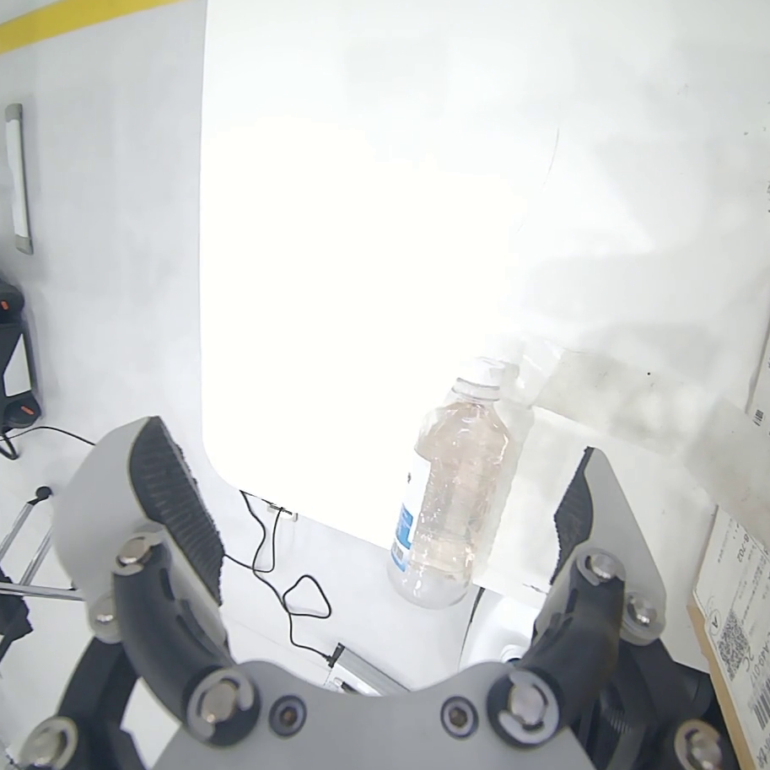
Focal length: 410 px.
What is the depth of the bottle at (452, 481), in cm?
29.6
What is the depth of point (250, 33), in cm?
28.4
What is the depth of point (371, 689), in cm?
119.2
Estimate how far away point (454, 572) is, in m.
0.291
